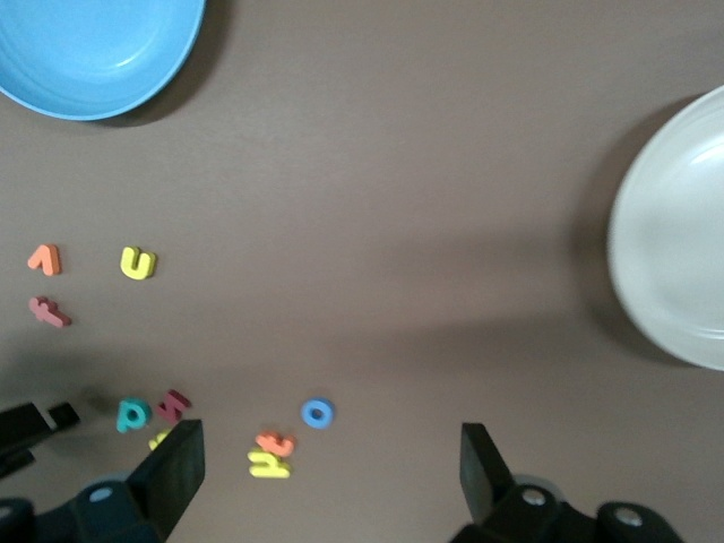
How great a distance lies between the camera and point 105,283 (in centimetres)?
36.7

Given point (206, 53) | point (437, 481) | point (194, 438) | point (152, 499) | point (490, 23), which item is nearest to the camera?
point (152, 499)

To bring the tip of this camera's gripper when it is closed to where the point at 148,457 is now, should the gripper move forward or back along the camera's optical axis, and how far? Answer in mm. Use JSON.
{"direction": "back", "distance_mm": 41}

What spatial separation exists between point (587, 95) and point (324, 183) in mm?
195

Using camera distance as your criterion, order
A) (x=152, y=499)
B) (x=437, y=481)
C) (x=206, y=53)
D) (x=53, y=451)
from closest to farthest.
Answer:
(x=152, y=499), (x=206, y=53), (x=437, y=481), (x=53, y=451)

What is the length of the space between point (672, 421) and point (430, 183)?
10.46 inches

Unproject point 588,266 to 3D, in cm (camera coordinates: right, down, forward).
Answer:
(16.6, -0.5, 32.2)

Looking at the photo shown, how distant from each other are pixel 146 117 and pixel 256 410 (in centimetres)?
25.4

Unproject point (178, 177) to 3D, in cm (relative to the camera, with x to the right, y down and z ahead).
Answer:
(-14.7, -7.6, 34.2)

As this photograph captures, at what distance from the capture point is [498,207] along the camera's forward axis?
12.64 inches

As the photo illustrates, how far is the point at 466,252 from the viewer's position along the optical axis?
331mm

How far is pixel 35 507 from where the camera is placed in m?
0.42

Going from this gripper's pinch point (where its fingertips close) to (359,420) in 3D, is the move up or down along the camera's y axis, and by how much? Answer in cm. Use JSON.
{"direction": "down", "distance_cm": 6.4}

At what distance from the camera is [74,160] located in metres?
0.35

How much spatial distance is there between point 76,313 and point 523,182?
1.256 feet

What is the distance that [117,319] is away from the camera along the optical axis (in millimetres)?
373

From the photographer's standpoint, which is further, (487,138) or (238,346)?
(238,346)

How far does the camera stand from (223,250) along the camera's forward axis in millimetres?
351

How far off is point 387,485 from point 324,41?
36.1 cm

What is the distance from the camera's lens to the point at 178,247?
0.35 metres

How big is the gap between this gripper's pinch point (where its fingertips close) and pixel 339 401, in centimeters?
20.9

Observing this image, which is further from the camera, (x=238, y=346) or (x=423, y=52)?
(x=238, y=346)

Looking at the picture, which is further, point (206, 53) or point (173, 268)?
point (173, 268)

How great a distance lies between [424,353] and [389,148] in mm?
161

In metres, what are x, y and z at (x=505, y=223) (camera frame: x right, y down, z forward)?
(0.103, -0.037, 0.323)

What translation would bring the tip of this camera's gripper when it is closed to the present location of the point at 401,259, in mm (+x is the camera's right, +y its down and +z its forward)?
(39, -70, 173)

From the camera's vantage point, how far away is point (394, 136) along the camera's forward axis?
0.32m
